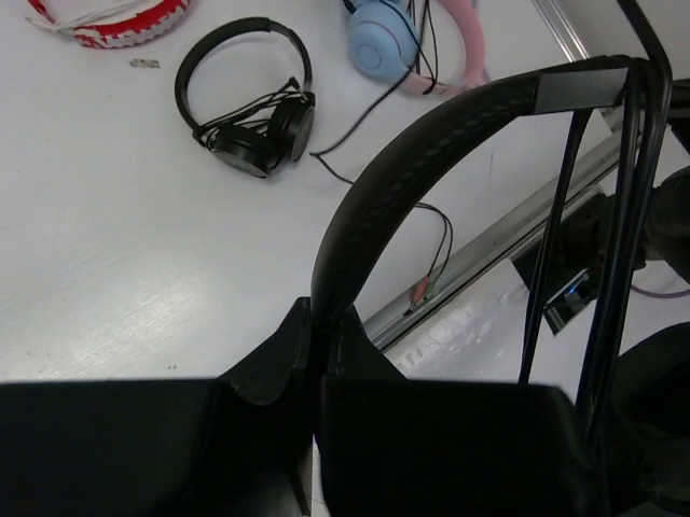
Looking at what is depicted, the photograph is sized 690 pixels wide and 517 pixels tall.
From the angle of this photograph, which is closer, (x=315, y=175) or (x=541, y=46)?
(x=315, y=175)

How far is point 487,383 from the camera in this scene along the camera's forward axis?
0.03 meters

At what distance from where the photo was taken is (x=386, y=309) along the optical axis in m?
0.52

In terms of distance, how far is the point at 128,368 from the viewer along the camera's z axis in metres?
0.43

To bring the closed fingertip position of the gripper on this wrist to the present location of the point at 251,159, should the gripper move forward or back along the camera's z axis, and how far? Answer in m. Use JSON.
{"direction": "forward", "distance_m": 0.276}

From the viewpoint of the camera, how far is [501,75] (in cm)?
60.8

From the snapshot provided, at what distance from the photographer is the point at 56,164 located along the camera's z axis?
43.3cm

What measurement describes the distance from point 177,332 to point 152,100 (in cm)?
25.8

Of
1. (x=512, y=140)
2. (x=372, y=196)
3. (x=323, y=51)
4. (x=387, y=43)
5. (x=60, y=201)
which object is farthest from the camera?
(x=512, y=140)

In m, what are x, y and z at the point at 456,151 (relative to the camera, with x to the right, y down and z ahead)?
(0.026, -0.026, 0.098)

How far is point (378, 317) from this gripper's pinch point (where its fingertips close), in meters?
0.37

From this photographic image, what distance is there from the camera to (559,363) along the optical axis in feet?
1.88

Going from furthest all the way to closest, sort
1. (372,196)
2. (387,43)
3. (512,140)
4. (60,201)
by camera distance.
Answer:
(512,140), (387,43), (60,201), (372,196)

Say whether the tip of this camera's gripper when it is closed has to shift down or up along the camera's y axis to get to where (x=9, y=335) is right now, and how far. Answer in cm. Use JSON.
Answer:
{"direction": "down", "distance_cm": 5.4}

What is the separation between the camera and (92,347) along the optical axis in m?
0.42

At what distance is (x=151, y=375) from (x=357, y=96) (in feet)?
1.33

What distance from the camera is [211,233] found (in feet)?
1.53

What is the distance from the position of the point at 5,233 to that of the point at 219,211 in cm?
20.5

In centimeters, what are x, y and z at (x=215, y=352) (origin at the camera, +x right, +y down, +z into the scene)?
(-13.9, 9.7, 45.3)

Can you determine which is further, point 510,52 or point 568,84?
point 510,52

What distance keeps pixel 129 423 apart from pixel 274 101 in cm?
45.9

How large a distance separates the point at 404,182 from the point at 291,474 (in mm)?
64

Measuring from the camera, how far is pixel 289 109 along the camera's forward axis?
447 millimetres

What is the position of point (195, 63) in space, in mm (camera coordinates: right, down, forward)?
(-168, -225, 473)

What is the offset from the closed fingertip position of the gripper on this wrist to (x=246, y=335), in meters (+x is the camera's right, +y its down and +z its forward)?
(-0.102, 0.064, 0.315)

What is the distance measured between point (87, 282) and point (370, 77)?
0.41 m
